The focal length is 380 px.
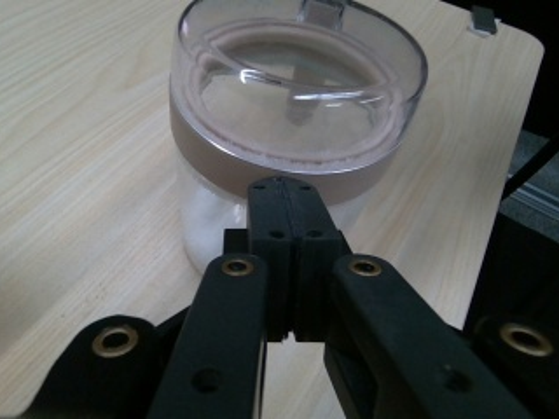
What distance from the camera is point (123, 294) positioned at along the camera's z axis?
169 millimetres

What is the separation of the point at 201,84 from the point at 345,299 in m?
0.082

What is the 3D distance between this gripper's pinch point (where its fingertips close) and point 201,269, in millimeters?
80

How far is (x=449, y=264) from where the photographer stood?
208 mm

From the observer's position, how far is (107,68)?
0.850 feet

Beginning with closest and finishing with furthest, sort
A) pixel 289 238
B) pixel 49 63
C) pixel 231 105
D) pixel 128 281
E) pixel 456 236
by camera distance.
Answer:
pixel 289 238 < pixel 231 105 < pixel 128 281 < pixel 456 236 < pixel 49 63

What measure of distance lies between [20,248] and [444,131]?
10.61 inches

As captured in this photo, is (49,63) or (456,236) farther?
(49,63)

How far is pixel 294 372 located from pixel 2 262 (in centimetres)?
14.3

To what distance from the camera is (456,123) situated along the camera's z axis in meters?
0.280

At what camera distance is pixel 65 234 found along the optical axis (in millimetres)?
182

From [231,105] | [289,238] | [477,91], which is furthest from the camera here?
[477,91]

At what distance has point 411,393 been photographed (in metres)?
0.049

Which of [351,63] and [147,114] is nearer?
[351,63]

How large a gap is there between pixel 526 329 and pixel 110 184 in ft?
0.643

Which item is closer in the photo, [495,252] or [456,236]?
[456,236]

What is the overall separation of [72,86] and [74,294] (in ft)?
0.496

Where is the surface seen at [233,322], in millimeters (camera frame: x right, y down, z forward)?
(-7, 18, 60)

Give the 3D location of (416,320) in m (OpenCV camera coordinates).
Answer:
(0.022, 0.018, 0.062)

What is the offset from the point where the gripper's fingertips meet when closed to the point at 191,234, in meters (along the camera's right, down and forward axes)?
(-0.042, 0.009, 0.058)

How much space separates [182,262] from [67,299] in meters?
0.054

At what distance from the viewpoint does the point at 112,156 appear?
215 mm

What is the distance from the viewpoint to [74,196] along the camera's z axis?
195 millimetres

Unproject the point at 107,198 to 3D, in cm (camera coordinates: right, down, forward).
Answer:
(-9.2, -0.6, 19.8)

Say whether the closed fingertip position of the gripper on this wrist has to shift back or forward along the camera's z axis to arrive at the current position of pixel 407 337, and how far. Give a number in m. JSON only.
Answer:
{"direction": "back", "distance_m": 0.054}

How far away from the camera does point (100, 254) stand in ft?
0.586

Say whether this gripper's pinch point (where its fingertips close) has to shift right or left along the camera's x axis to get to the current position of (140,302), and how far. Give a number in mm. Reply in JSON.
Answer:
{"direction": "left", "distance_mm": 65}
